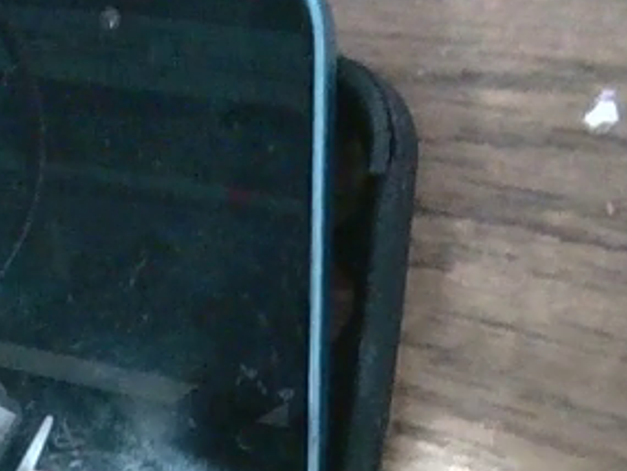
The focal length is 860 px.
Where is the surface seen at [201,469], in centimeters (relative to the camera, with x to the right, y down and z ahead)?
(-1.5, 3.1, 11.2)

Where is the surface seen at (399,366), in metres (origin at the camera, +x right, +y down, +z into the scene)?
(0.012, 0.019, 0.126)

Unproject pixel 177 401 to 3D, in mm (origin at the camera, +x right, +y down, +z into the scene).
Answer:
(-18, 22, 113)

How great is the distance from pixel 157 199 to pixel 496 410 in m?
0.055

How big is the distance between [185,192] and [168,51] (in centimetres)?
1.7

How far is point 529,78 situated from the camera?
0.121 meters

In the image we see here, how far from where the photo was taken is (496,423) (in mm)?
122

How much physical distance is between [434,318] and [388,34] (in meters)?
0.040

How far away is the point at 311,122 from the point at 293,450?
4.1 cm

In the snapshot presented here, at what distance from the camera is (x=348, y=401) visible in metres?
0.114

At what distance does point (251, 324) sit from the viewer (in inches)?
4.26

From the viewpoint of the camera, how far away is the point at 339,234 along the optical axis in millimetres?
113

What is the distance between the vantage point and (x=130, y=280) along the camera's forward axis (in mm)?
113

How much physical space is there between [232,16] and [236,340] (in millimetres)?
39

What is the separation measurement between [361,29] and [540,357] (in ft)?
0.170

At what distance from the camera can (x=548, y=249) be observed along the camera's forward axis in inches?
4.72

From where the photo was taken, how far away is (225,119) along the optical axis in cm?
10.6

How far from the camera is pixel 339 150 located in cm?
11.2
